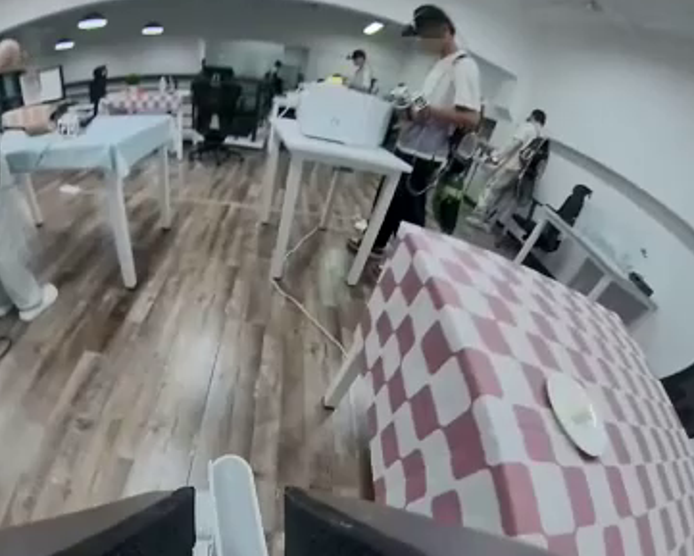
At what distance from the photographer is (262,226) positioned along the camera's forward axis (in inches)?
85.81

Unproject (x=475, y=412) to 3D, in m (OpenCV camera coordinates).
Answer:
(0.180, 0.166, 0.371)

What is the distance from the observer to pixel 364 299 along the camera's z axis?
180.1 centimetres

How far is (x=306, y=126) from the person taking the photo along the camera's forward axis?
1.43 metres

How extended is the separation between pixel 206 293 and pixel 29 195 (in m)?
1.70

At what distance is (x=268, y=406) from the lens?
1005 millimetres

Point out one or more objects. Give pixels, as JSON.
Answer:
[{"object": "pan", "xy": [575, 414]}]

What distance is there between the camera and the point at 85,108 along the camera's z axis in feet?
8.59

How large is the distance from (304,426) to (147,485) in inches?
23.99

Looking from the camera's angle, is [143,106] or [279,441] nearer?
[279,441]

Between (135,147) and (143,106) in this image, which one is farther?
(143,106)

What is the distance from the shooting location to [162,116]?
4.753ft

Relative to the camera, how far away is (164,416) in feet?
2.62

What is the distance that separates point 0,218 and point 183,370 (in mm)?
1021

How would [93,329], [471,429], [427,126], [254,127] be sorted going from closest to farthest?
1. [471,429]
2. [93,329]
3. [427,126]
4. [254,127]

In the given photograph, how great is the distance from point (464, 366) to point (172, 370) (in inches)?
40.86

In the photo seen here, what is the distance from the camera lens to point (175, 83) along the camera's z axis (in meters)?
2.87

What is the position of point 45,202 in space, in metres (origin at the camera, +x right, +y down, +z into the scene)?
(-2.507, -0.870, 1.696)
